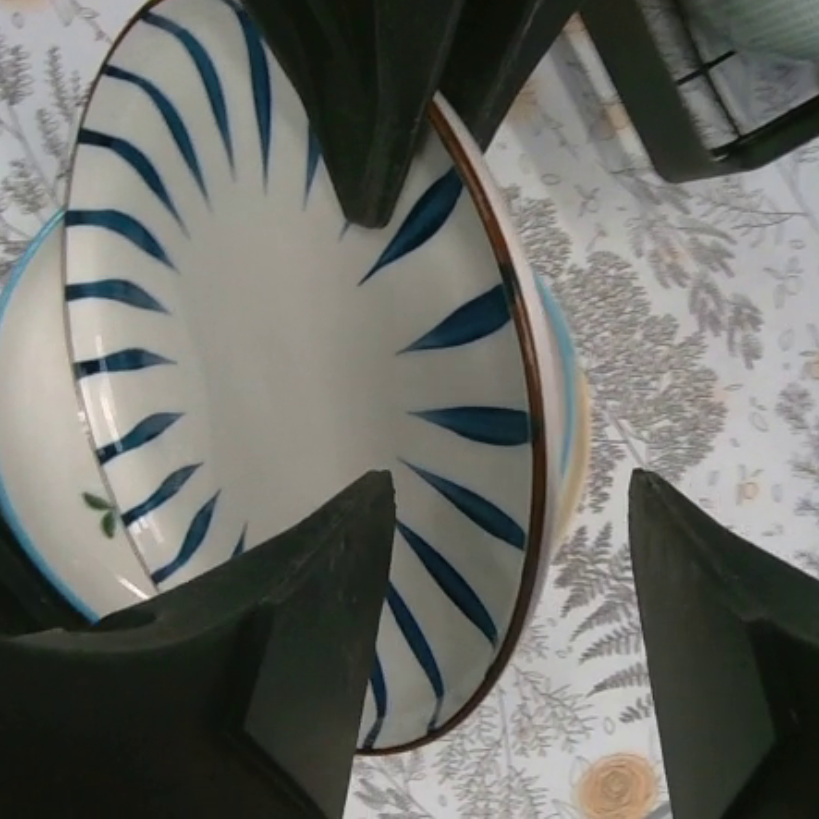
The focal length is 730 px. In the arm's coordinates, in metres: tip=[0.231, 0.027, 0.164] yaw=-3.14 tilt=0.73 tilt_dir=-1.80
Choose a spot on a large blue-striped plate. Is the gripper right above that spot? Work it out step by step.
Large blue-striped plate: pixel (268, 348)
Spot straight below the gripper: (507, 476)
Offset right in the picture ≈ -0.055 m
Offset up in the picture ≈ 0.019 m
Picture right, in the arm's axes = (cos(yaw), sin(yaw)) = (cos(-3.14), sin(-3.14)) = (-1.000, -0.002)
Picture up, in the arm's axes = (-sin(yaw), cos(yaw)) = (0.002, -1.000)
Move = offset right × picture right + offset up × picture up = -0.055 × (-1.000, -0.002) + 0.019 × (0.002, -1.000) = (0.055, -0.019) m
New position = tip + move = (0.231, 0.027) + (0.055, -0.019) = (0.286, 0.008) m
Distance to move = √(0.055² + (-0.019)²) = 0.058 m
Lined up (within 0.02 m)? 0.058 ≥ 0.02, so no
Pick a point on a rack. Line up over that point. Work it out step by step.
Rack: pixel (668, 74)
Spot straight below the gripper: (507, 476)
Offset right in the picture ≈ 0.065 m
Offset up in the picture ≈ 0.101 m
Picture right, in the arm's axes = (cos(yaw), sin(yaw)) = (cos(-3.14), sin(-3.14)) = (-1.000, -0.002)
Picture up, in the arm's axes = (-sin(yaw), cos(yaw)) = (0.002, -1.000)
Move = offset right × picture right + offset up × picture up = 0.065 × (-1.000, -0.002) + 0.101 × (0.002, -1.000) = (-0.065, -0.101) m
New position = tip + move = (0.231, 0.027) + (-0.065, -0.101) = (0.166, -0.074) m
Distance to move = √((-0.065)² + (-0.101)²) = 0.120 m
Already lined up (within 0.02 m)? 0.120 ≥ 0.02, so no
